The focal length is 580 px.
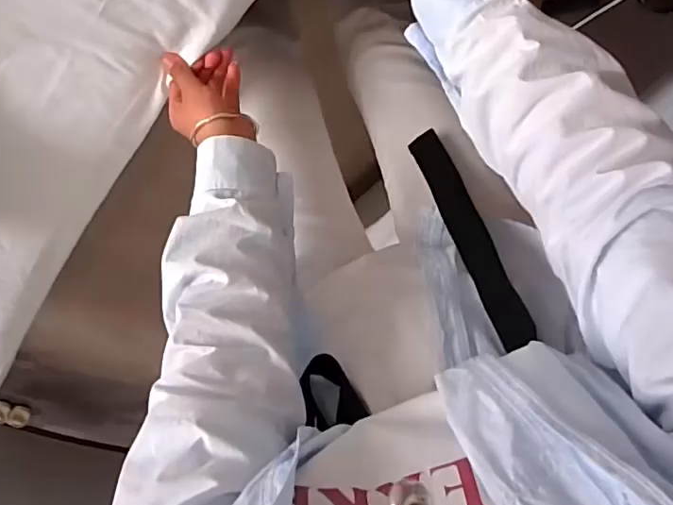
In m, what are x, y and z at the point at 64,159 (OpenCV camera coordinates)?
(-0.304, -0.092, 0.589)

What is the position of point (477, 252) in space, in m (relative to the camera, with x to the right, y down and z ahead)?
(0.120, 0.001, 0.488)

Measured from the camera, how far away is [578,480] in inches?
7.80

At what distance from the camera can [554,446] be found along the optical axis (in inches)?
8.51

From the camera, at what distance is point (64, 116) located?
1.761 feet

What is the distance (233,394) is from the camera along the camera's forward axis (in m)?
0.364

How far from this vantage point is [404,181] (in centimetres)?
58.0

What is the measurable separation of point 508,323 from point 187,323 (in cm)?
24.6

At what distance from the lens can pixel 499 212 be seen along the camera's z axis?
48.4 centimetres

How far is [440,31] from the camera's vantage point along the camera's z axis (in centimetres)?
36.6

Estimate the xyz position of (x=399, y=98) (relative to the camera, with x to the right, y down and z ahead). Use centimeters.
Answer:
(6.7, -16.4, 59.9)

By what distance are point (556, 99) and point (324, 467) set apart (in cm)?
24.2

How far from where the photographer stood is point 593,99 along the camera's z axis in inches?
11.68

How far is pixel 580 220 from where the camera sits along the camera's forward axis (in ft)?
0.944
